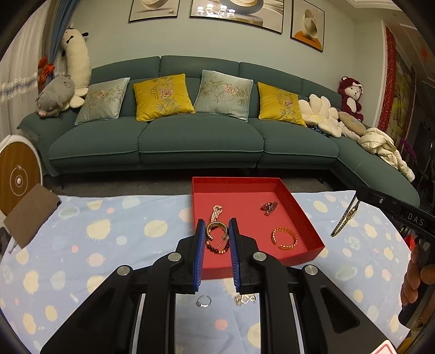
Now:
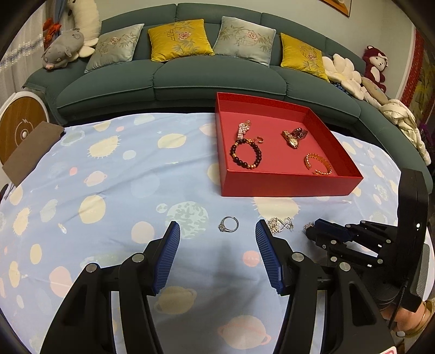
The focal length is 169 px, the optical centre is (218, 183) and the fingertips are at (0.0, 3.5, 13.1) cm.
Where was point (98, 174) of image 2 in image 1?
[97, 256]
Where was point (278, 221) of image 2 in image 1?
[242, 296]
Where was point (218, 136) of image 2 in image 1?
[194, 224]
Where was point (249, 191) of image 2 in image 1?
[219, 274]
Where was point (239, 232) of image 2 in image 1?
[212, 307]
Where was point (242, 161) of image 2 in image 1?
[214, 248]
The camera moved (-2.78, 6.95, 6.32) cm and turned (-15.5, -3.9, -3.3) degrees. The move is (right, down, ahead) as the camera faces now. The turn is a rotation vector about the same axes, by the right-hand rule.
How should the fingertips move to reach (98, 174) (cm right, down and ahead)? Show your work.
In image 1: (97, 256)
Lens distortion: too large to triangulate
Estimated depth: about 21.8 cm
Right of the camera: about -19.1 cm
Down from the camera: about -1.4 cm
Offset = (right, down, depth) - fingertips = (-19.1, -1.4, 21.8) - (0.0, 3.5, 13.1) = (-19.1, -4.9, 8.7) cm
Would closing now pinch that exact spot? no
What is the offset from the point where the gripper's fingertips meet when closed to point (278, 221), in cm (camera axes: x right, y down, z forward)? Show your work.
In image 1: (242, 296)
Lens distortion: large, but it mostly cancels out here
Corrected for the turn = (242, 296) rotated by (15.5, 3.9, 3.3) degrees = (246, 241)
Parallax in x = 246 - 278 = -32 px
Pixels from centre = 246 - 218 = 28 px
Depth = (focal length * move right - pixels from centre * move ahead) / parallax = (169 * (-2.78) - 28 * 6.32) / (-32) = (-469.82 - 176.96) / (-32) = -646.78 / (-32) = 20.2 cm
Right of the camera: about 7.6 cm
Down from the camera: about 4.9 cm
Offset = (right, down, depth) - fingertips = (7.6, 4.9, 20.2) - (0.0, 3.5, 13.1) = (7.6, 1.4, 7.1) cm
Would closing now pinch that exact spot? no
